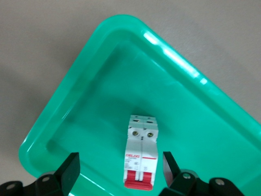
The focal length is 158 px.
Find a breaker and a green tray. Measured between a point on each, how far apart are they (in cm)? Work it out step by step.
Breaker: pixel (141, 157), depth ≈ 16.5 cm
Green tray: pixel (102, 61), depth ≈ 20.4 cm
Gap across the image ≈ 11.9 cm
Depth gap = 20.4 - 16.5 = 3.9 cm
Distance = √(gap across the image² + depth gap²) = √(11.9² + 3.9²) = 12.5 cm
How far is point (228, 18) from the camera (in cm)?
18.0
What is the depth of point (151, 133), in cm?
18.0
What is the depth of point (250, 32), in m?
0.182
